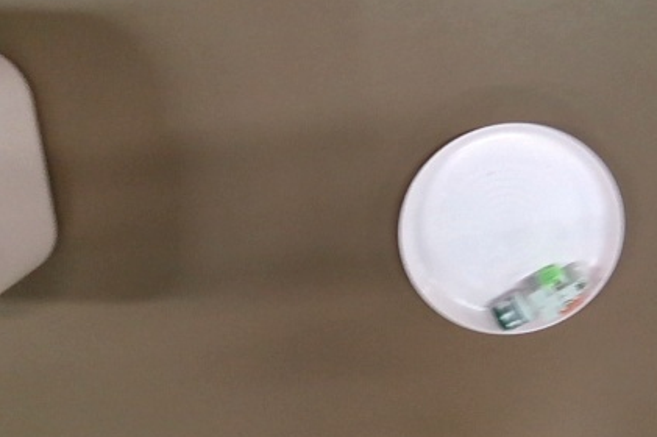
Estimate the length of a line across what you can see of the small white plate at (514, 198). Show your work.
Real size ≈ 18.8 cm
Edge pixels: (398, 228), (623, 228)
Size in the image = 623 - 398 = 225 px
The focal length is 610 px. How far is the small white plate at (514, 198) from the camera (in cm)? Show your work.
Depth = focal length × real size / size in the image = 610 × 18.8 / 225 = 51.0 cm
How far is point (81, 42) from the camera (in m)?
0.493
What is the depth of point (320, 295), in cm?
55.4
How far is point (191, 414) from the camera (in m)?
0.604
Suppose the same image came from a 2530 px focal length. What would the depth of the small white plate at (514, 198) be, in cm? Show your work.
Depth = focal length × real size / size in the image = 2530 × 18.8 / 225 = 211.4 cm
